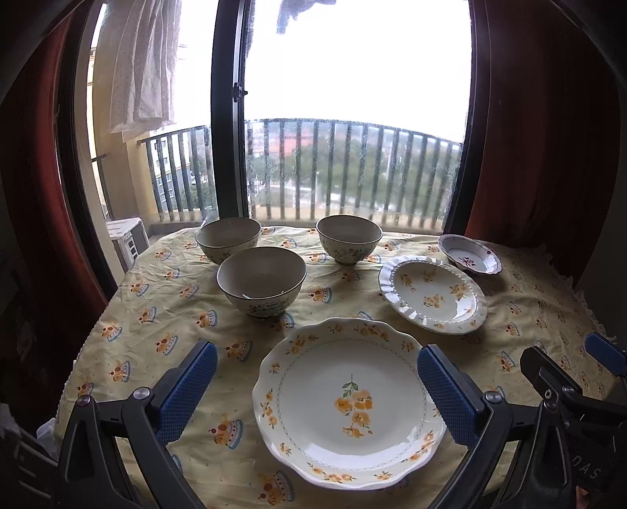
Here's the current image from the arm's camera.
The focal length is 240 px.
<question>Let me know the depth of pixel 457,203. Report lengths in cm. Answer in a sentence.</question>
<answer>Relative to the camera, pixel 457,203 sits at a depth of 71.0 cm.</answer>
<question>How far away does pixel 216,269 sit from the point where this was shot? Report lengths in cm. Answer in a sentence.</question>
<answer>The camera sees pixel 216,269 at a depth of 44.3 cm.</answer>
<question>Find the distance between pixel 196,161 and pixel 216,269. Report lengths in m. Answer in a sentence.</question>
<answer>Pixel 196,161 and pixel 216,269 sit about 2.027 m from each other.</answer>
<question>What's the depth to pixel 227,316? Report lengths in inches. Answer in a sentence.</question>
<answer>The distance between the lens and pixel 227,316 is 13.8 in.</answer>
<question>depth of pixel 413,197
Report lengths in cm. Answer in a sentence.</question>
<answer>Along the camera's viewing axis, pixel 413,197 is 74.6 cm out.</answer>
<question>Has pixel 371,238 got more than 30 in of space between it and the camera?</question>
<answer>Nope</answer>
